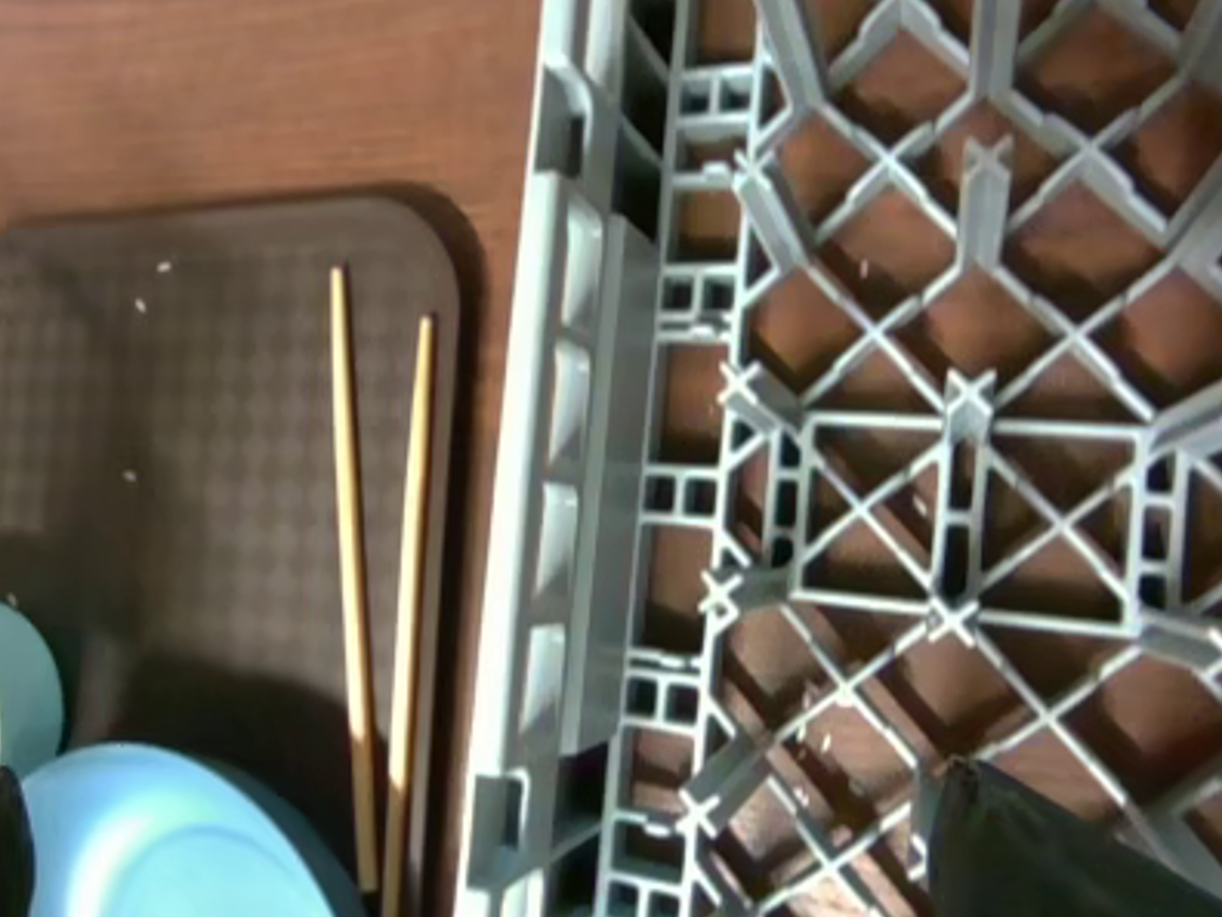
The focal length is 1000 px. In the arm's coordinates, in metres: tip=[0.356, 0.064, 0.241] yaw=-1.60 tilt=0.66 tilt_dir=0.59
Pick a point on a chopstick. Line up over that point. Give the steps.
Chopstick: at (337, 276)
Going straight down, the gripper lands at: (809, 666)
Gap right in the picture ≈ -0.174 m
Gap up in the picture ≈ 0.146 m
Picture right, in the arm's axes = (cos(yaw), sin(yaw)) = (cos(-1.60), sin(-1.60)) = (-0.029, -1.000)
Picture up, in the arm's axes = (-sin(yaw), cos(yaw)) = (1.000, -0.029)
Move = gap right × picture right + gap up × picture up = -0.174 × (-0.029, -1.000) + 0.146 × (1.000, -0.029) = (0.151, 0.170) m
Goal = tip + move = (0.356, 0.064) + (0.151, 0.170) = (0.507, 0.234) m
Length of the move = √(0.151² + 0.170²) = 0.227 m
Lined up to begin with (within 0.02 m)? 0.227 ≥ 0.02, so no
